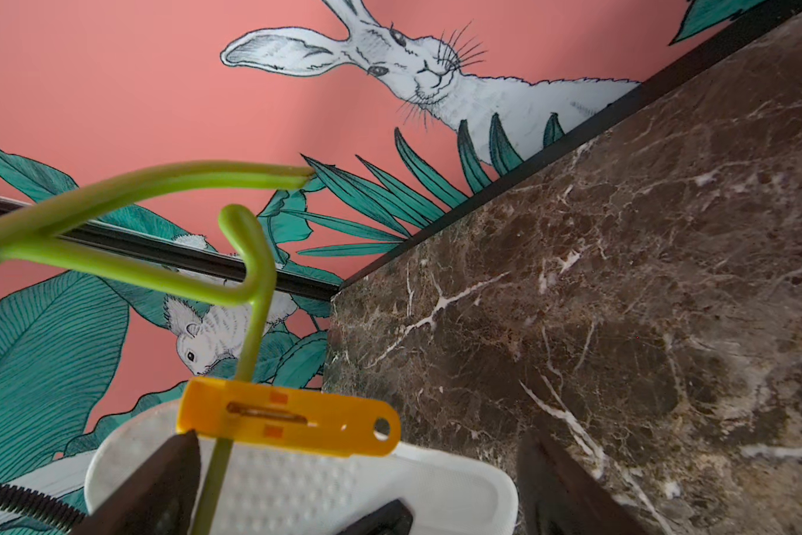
* **L/R of the white insole seen at (302, 499) w.r.t. gripper:** left
* **the white insole seen at (302, 499) up/down offset (gripper frame):** 0.107 meters down
* **the white insole seen at (302, 499) depth along approach from the fingertips:** 0.053 meters
